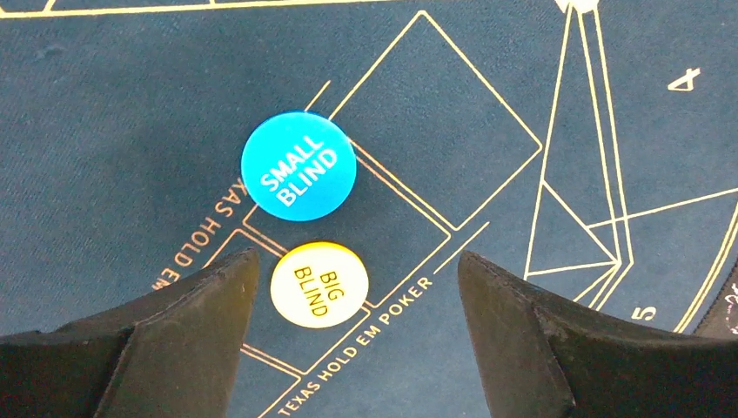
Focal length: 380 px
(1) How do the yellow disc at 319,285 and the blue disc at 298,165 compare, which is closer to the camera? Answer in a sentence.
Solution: Of the blue disc at 298,165 and the yellow disc at 319,285, the one nearer the lens is the blue disc.
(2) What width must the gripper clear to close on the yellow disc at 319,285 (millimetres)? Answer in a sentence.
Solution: From the image, the width of the yellow disc at 319,285 is estimated at 50 mm.
